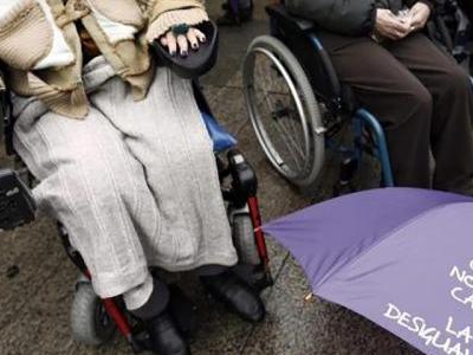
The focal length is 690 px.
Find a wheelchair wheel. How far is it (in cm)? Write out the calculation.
Pixel: (284, 110)
Edges: (259, 37), (308, 185)
Size in pixels = sqrt((308 - 259)**2 + (185 - 37)**2) = 156 px
True size ~ 59.3 cm
Distance = focal length * true size / size in pixels = 690 * 59.3 / 156 = 262.3 cm
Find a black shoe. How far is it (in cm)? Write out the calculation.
Pixel: (235, 295)
Edges: (201, 276), (264, 315)
Size in pixels = sqrt((264 - 201)**2 + (315 - 276)**2) = 74 px
True size ~ 22.9 cm
Distance = focal length * true size / size in pixels = 690 * 22.9 / 74 = 213.5 cm
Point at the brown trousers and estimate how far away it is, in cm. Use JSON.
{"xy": [413, 107], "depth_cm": 210.2}
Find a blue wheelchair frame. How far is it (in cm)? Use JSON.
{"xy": [363, 114], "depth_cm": 215.9}
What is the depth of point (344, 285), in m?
1.55
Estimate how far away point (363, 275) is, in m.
1.56
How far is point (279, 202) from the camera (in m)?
2.62
